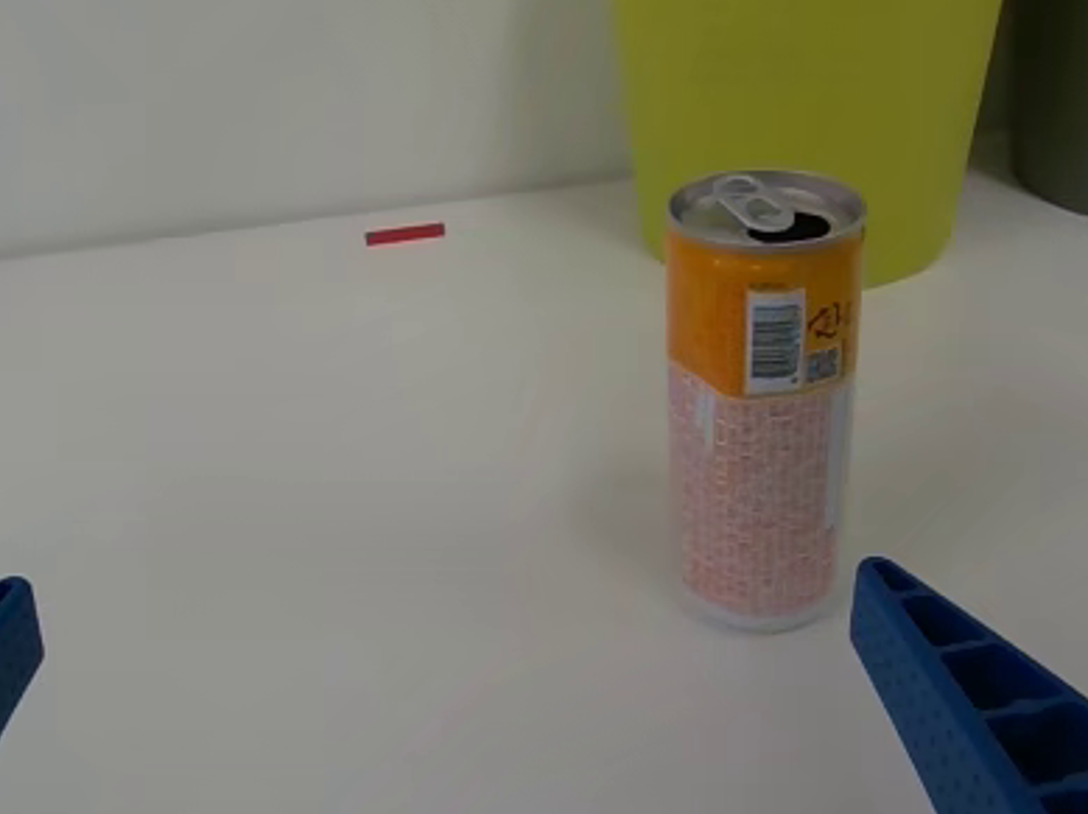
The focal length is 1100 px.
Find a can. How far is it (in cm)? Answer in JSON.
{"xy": [764, 297], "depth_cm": 28.1}
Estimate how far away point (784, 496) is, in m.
0.309
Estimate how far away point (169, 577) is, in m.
0.391
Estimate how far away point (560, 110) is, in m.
0.655
